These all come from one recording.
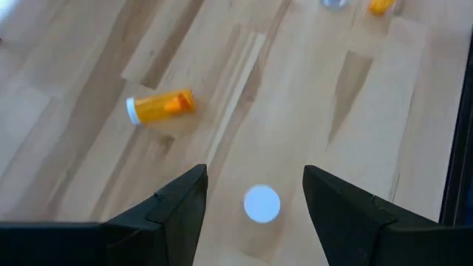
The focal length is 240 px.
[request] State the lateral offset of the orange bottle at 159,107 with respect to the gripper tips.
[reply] Left by 0.089 m.
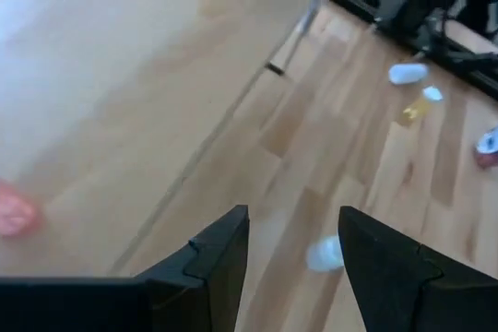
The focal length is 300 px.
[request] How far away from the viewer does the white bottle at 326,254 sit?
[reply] 0.320 m.
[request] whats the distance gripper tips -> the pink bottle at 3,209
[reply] 0.169 m.
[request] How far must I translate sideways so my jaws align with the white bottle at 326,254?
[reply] Right by 0.047 m.
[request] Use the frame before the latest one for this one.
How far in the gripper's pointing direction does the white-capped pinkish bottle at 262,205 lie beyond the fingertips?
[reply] 0.049 m.
